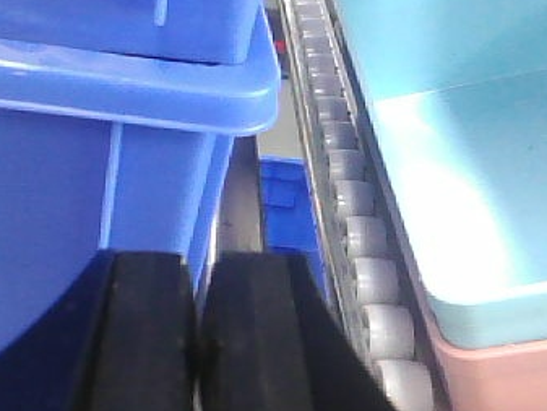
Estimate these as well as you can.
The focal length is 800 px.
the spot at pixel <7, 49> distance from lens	0.241 meters
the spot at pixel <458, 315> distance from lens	0.319 meters
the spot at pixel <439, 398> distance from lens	0.362 meters
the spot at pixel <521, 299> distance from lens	0.310 meters
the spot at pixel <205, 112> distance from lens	0.253 meters
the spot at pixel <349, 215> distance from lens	0.482 meters
